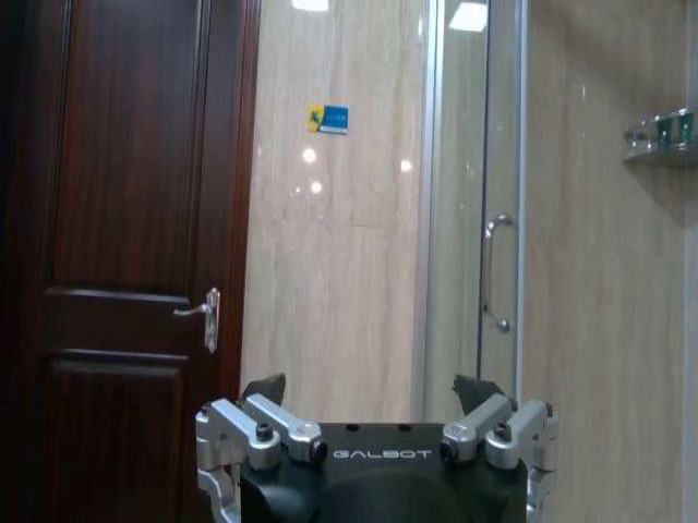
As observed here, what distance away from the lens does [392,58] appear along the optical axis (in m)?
1.119

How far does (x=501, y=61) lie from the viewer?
68.8 cm

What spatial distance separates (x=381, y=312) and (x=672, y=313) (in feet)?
3.049

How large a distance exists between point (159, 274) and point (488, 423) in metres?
1.197

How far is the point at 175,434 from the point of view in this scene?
1.121m

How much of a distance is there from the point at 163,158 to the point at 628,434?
1620 millimetres

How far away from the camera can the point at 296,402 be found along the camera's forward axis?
1.048 meters

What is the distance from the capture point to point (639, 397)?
1109 mm

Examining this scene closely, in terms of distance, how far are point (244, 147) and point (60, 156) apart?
2.021ft

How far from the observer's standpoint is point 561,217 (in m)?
1.111

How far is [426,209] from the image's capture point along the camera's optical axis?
1.071 meters

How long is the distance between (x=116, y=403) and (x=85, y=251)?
1.233 feet

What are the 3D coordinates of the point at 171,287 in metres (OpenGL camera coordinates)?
(-0.578, -0.044, -1.134)

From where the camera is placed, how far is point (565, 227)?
1111 millimetres

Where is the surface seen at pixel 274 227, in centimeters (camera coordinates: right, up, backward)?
(-23.4, 9.4, -106.8)

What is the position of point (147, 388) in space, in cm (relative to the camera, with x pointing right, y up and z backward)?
(-64.8, -28.5, -112.1)

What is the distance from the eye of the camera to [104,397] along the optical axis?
3.647ft

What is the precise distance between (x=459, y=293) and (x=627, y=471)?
0.671 meters
